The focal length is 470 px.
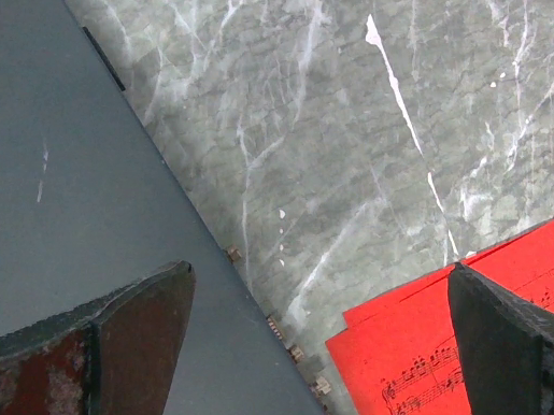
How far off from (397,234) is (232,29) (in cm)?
17.0

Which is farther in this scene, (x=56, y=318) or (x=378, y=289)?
(x=378, y=289)

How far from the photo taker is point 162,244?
24.6cm

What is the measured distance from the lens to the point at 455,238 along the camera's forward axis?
0.975 ft

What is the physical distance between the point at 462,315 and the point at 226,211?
0.188m

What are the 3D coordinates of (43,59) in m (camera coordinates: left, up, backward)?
(0.117, 0.075, -0.253)

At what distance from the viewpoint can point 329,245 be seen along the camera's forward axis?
29.3 centimetres

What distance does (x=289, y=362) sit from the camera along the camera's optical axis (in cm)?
24.3

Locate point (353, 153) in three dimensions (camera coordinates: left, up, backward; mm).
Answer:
(-50, 35, -300)

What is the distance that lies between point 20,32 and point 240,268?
169 millimetres

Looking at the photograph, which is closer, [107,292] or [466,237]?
[107,292]

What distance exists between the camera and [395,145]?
0.302 m

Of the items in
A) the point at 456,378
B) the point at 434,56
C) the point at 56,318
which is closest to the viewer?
the point at 56,318

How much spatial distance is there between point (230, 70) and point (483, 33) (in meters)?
0.178

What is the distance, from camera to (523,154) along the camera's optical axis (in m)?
0.305

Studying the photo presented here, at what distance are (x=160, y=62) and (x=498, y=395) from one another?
271 millimetres

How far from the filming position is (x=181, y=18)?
0.999 feet

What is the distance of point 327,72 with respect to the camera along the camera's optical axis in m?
0.305

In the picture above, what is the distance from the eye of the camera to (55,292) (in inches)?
9.50

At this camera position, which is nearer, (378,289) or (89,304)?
(89,304)

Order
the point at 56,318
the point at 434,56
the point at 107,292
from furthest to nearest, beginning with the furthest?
the point at 434,56
the point at 107,292
the point at 56,318

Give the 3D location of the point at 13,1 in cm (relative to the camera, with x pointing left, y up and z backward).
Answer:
(13.2, 10.5, -25.5)

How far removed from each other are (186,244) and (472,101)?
0.213 metres
